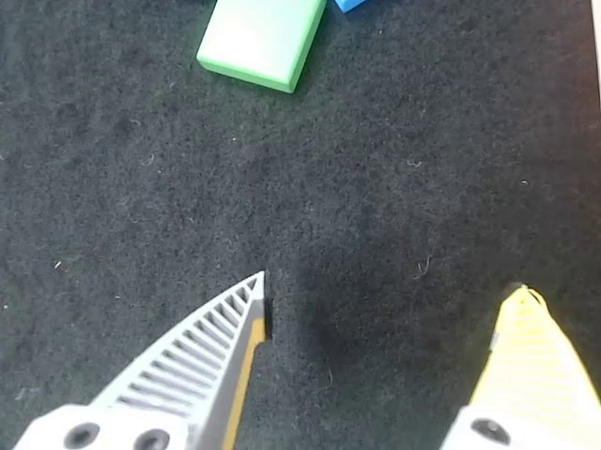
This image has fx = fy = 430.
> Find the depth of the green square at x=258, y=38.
14.2 cm
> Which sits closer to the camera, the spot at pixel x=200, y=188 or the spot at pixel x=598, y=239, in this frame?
the spot at pixel x=598, y=239
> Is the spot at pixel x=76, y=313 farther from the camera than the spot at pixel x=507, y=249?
yep
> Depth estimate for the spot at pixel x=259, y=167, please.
14.6 cm
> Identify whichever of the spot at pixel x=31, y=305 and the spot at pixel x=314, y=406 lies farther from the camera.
the spot at pixel x=31, y=305
